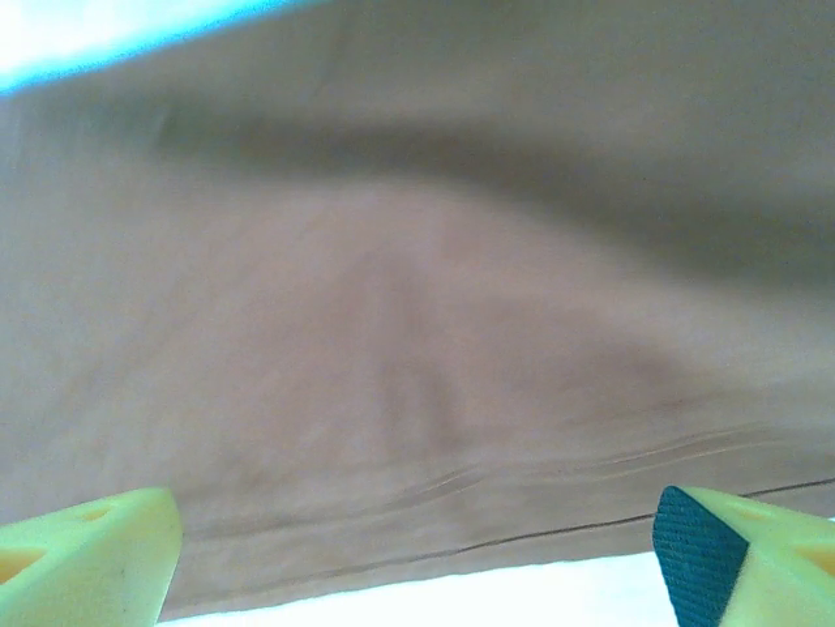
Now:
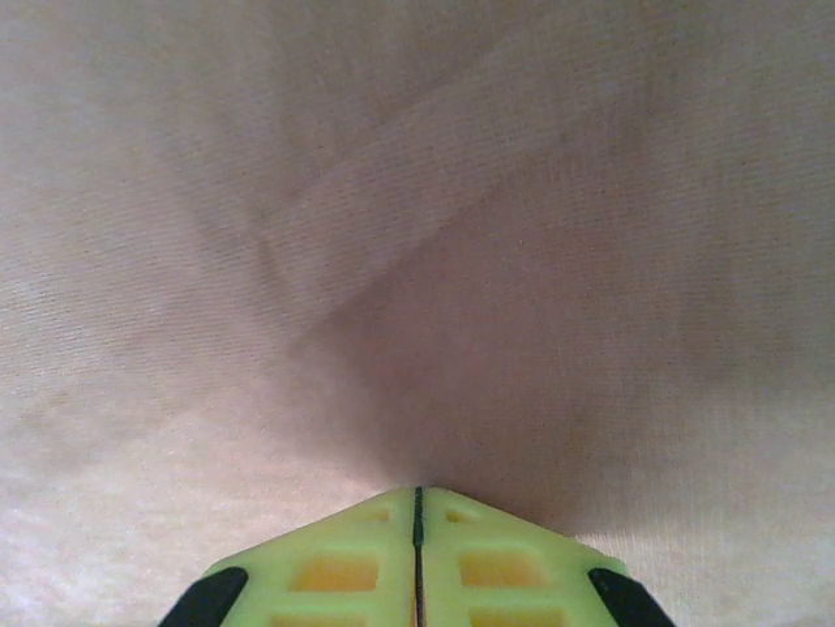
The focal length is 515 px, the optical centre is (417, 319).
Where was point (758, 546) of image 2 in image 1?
out of view
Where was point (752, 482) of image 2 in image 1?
out of view
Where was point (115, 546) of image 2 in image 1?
out of view
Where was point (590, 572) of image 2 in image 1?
on the gripper
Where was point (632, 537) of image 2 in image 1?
out of view
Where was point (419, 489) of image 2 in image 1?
on the gripper
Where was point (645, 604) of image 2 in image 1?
on the gripper
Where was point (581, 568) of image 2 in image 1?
on the gripper
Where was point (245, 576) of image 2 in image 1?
on the gripper
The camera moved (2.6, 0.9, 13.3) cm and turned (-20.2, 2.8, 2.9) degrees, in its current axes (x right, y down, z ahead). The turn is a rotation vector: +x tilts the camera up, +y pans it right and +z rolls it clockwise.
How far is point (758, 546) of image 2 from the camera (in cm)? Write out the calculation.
In image 1: out of view, so can't triangulate
Depth ~ 10.1 cm
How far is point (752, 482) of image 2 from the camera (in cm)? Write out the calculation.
In image 1: out of view, so can't triangulate
Depth ~ 9.1 cm
